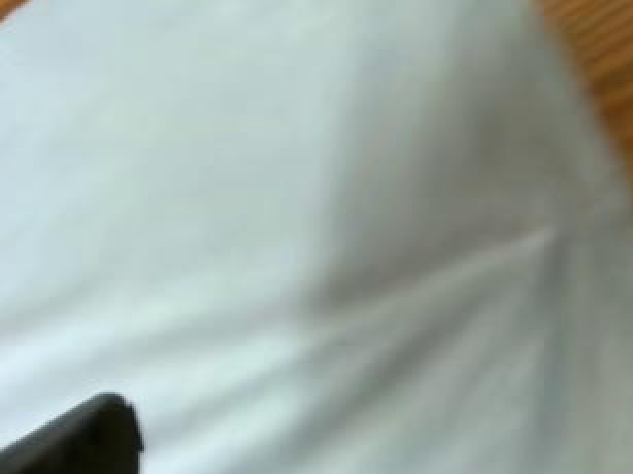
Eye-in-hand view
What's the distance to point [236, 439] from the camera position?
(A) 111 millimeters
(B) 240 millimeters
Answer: B
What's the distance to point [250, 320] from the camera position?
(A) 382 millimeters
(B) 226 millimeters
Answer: B
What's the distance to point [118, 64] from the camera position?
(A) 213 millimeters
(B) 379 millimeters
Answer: A
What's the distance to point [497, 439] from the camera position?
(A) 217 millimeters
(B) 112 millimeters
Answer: A
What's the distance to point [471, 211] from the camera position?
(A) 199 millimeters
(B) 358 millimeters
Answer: A
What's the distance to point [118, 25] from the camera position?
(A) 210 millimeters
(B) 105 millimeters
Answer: A
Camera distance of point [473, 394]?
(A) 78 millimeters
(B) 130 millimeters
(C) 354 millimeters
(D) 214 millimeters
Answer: D
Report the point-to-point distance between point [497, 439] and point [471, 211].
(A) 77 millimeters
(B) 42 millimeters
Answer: A
